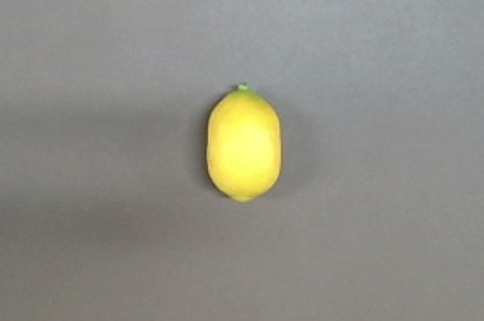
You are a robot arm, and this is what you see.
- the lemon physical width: 55 millimeters
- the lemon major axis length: 91 millimeters
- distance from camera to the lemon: 496 millimeters
